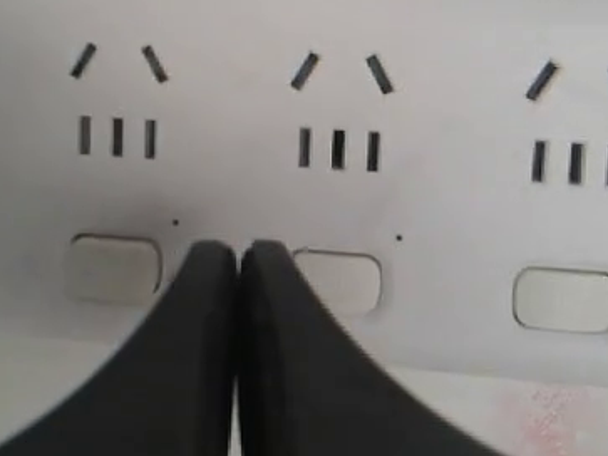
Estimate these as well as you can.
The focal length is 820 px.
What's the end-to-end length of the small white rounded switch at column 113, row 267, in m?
about 0.019m
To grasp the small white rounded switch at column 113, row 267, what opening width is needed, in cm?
about 1.3cm
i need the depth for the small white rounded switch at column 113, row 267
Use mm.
about 162mm
